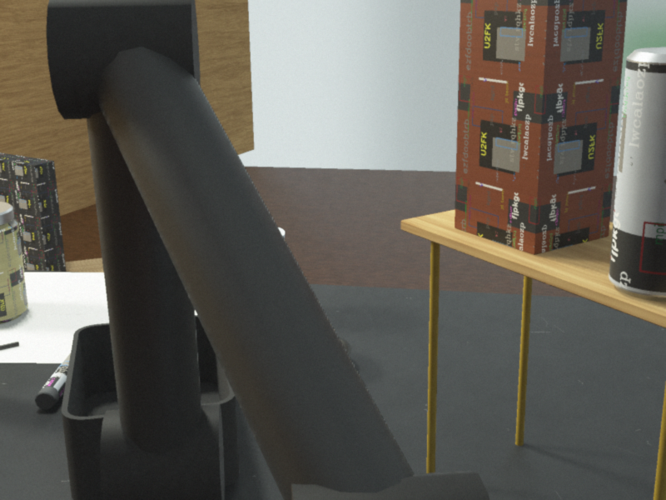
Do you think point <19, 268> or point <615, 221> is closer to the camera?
Point <615, 221>.

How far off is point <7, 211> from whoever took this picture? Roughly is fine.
103 centimeters.

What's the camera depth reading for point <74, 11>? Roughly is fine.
42 centimeters.

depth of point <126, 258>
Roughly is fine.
47 centimeters.

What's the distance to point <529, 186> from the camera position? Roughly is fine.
57 centimeters.

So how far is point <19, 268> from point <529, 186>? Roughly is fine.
68 centimeters.

